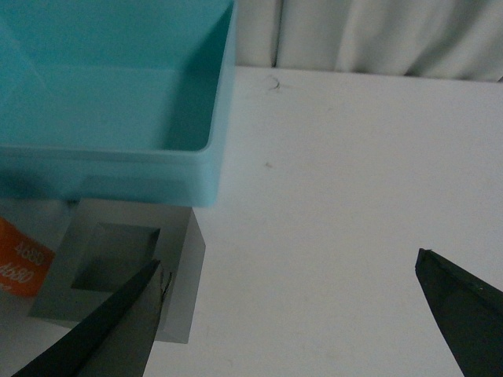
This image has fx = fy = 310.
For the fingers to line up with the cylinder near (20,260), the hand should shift 19.2 centimetres to the left.
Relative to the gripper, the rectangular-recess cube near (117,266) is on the left.
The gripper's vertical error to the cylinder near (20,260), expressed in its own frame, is 10.0 centimetres down.
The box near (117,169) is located 20.9 centimetres from the end effector's fingertips.
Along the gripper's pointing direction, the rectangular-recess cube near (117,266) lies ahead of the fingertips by 9.5 centimetres.
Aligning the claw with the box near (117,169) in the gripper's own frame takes 12.3 centimetres to the left and 4.6 centimetres down.
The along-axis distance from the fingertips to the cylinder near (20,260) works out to 10.9 centimetres.
